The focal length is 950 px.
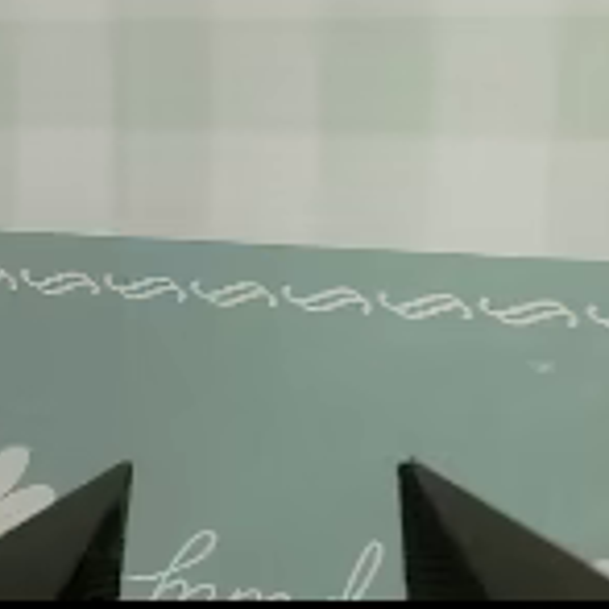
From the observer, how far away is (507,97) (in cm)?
32.6

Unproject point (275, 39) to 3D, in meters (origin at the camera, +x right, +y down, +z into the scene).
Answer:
(-0.010, -0.095, 0.339)

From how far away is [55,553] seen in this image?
5.73 inches

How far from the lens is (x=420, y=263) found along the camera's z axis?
339mm

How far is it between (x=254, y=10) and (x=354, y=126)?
55 mm

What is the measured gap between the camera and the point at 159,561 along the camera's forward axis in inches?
14.69

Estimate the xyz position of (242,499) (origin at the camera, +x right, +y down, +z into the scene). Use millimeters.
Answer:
(-24, 75, 362)

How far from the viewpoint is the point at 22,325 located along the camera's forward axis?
37.5 centimetres

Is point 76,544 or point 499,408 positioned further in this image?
point 499,408

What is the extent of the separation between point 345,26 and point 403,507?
0.653 feet

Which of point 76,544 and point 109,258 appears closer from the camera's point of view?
point 76,544

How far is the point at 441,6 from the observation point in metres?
0.33

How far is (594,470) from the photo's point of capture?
1.093 feet

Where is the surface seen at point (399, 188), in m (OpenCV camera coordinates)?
(0.034, -0.041, 0.337)

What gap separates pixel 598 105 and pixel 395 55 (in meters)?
0.07

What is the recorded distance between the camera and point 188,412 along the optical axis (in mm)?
364

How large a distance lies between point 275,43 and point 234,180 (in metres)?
0.05

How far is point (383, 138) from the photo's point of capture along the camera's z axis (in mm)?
336

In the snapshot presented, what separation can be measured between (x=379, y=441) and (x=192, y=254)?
9.8 centimetres

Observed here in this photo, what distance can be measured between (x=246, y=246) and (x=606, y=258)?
12.6cm
